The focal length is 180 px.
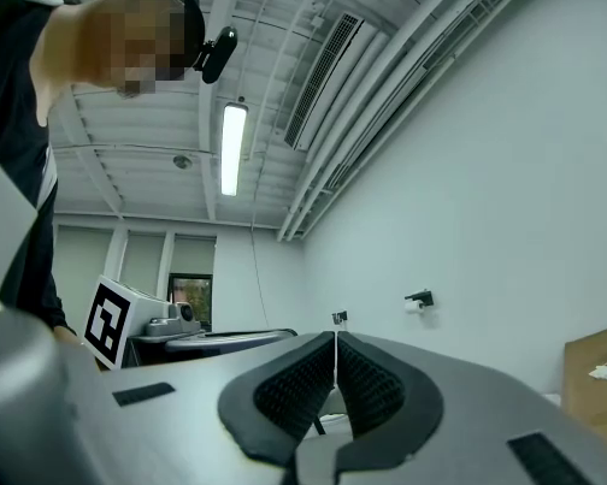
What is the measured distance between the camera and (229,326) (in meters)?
2.50

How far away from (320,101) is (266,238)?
8.002 ft

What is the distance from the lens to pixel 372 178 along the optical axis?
1669 mm

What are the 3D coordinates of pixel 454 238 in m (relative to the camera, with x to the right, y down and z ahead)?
(0.914, -0.021, 0.871)

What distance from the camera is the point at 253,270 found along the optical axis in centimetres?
300.4

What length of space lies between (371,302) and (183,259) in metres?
2.95

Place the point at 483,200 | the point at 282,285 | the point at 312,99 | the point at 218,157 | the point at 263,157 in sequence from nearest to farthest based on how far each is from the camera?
the point at 483,200 < the point at 312,99 < the point at 218,157 < the point at 263,157 < the point at 282,285

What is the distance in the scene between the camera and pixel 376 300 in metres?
1.52

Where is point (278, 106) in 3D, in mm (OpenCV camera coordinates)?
(-284, -1321, 1542)

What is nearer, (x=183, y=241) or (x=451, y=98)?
(x=451, y=98)

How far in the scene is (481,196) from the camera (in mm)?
712

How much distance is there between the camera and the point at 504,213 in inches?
23.17

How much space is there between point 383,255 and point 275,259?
6.878 feet

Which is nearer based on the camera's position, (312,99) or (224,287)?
(312,99)

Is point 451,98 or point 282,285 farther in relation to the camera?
point 282,285

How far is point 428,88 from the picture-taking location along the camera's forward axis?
0.92 metres

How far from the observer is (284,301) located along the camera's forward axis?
2.91m

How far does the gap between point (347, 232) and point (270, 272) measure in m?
1.59

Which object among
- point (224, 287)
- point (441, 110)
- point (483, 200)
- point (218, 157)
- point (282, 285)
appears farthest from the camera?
point (282, 285)

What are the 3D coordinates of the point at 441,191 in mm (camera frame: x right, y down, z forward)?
(907, -344, 967)

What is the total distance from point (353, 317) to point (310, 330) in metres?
1.24

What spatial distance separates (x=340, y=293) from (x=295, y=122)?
190.0 cm

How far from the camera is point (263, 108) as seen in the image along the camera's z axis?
134.2 cm
